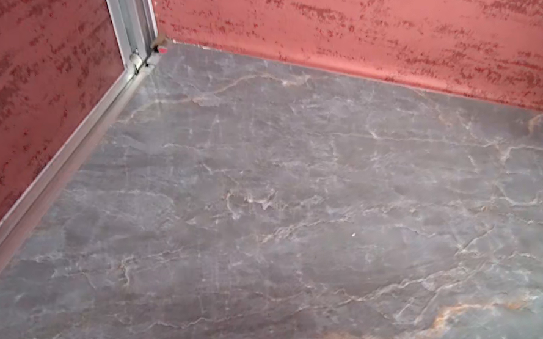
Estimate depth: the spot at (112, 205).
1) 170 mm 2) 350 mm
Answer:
2)
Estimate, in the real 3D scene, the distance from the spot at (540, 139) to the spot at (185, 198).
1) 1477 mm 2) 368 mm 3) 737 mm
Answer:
2)
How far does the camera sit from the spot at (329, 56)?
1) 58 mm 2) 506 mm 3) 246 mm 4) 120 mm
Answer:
2)
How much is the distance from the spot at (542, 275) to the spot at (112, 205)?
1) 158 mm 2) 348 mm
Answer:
2)
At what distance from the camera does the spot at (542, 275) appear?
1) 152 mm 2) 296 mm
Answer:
2)
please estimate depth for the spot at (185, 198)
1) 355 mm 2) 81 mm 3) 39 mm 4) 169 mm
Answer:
1)
